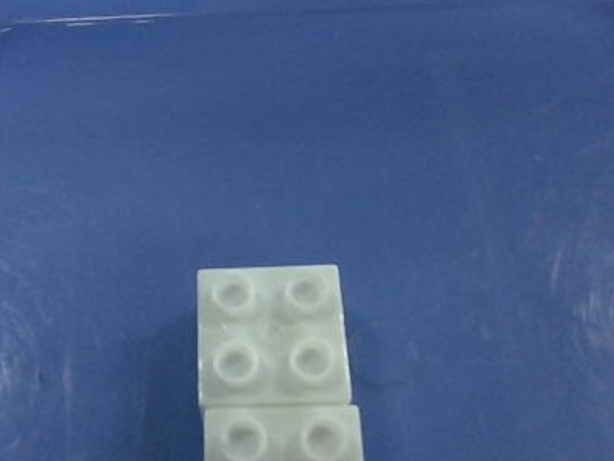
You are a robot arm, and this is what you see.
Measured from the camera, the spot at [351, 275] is 19.7 cm away.
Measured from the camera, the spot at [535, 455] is 17.6 cm away.
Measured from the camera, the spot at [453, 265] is 20.0 cm away.
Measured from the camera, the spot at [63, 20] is 23.5 cm away.
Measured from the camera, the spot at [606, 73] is 23.7 cm away.
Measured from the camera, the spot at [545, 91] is 23.2 cm away.
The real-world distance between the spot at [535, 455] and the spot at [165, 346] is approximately 8.9 cm.
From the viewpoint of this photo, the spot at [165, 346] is 18.3 cm away.
